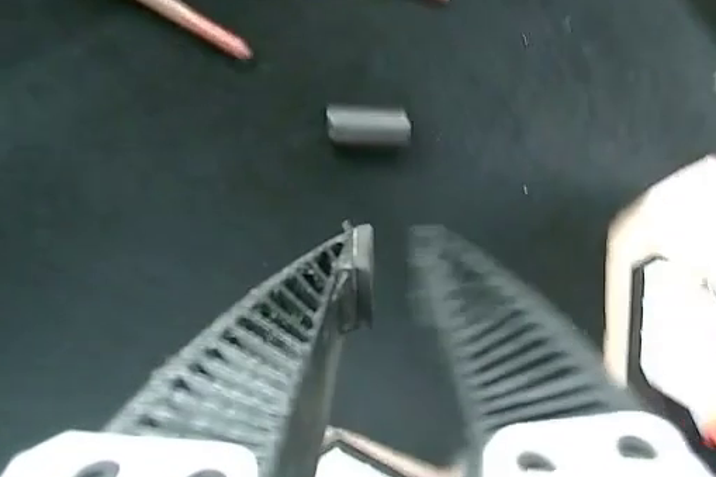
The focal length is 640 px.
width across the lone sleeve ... 1.8 cm
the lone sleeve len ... 3.9 cm
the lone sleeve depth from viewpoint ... 29.2 cm
